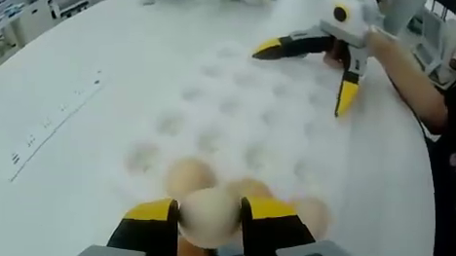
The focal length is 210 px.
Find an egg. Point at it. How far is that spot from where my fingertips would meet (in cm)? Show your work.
Where the fingertips would meet: at (200, 182), depth ≈ 12.4 cm
Egg: at (189, 174), depth ≈ 15.6 cm
Ahead = object depth - fingertip depth = 15.6 - 12.4 = 3.2 cm
Right of the fingertips ≈ -0.9 cm
Down from the fingertips ≈ 0.6 cm
Total distance = √(ahead² + right² + down²) = √(3.2² + (-0.9)² + 0.6²) = 3.4 cm
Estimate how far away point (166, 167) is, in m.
0.180
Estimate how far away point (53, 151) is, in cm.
22.6
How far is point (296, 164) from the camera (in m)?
0.175
